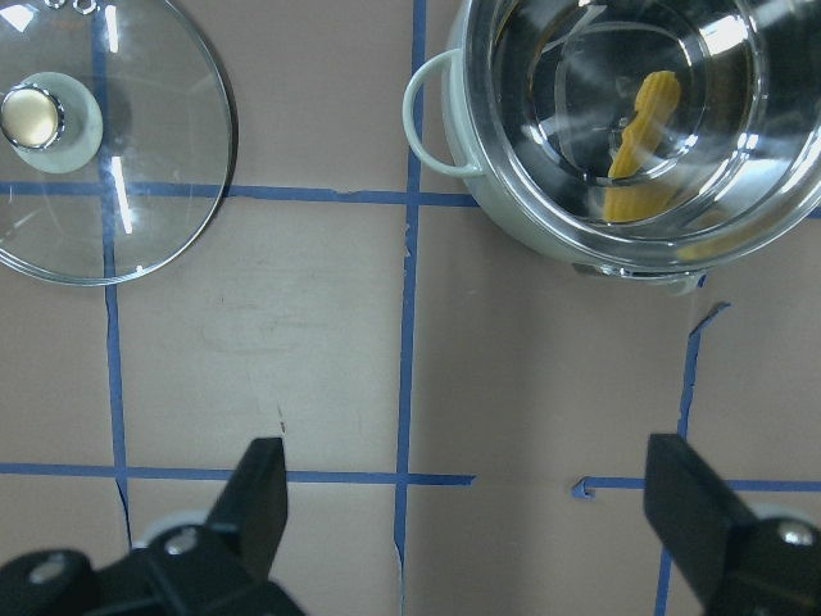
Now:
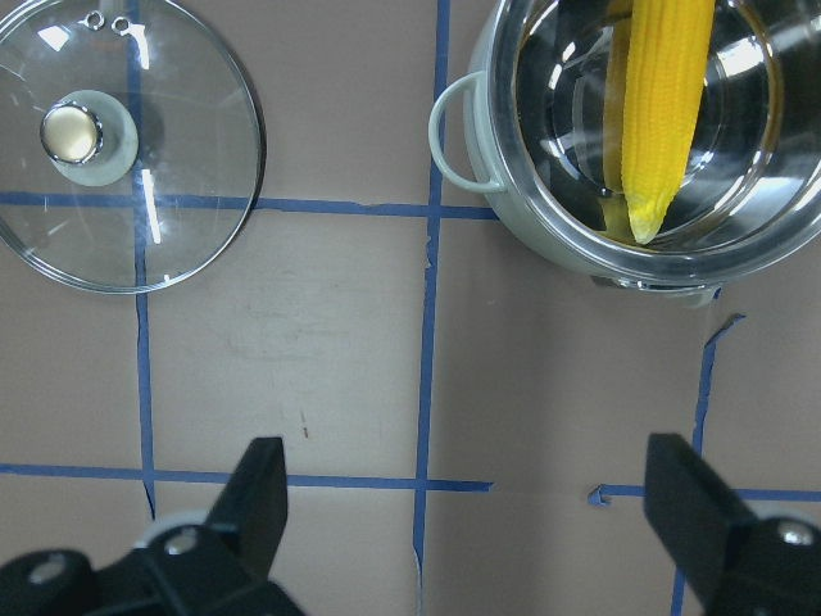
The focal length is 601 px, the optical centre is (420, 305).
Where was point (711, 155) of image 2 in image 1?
[695, 139]
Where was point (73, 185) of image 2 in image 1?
[37, 172]
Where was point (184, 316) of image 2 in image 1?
[155, 308]
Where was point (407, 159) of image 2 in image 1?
[384, 145]
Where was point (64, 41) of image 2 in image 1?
[27, 21]
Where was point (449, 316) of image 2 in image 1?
[429, 306]
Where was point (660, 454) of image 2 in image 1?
on the gripper
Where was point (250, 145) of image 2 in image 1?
[221, 130]
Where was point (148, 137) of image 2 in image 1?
[114, 122]
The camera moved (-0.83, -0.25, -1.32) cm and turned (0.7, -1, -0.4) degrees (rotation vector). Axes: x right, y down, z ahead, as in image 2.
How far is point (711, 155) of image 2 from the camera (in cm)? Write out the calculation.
Same point in image 1: (695, 139)
Lens distortion: small
With the camera's turn undone = (695, 139) rotated by (-0.7, 1, 0.4) degrees = (708, 148)
Parallax in y = 148 - 155 = -7 px, too small to triangulate
Depth by eye: about 43.5 cm
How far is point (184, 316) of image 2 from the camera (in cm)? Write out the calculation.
Same point in image 1: (155, 308)
Lens distortion: small
With the camera's turn undone = (155, 308) rotated by (-0.7, 1, 0.4) degrees = (167, 313)
Parallax in x = 167 - 184 = -17 px
Pixels from centre = 167 - 420 = -253 px
Depth = (focal length * move right - pixels from centre * move ahead) / parallax = (601 * (-0.83) - (-253) * (-1.32)) / (-17) = (-498.83 - 333.96) / (-17) = -832.79 / (-17) = 49.0 cm
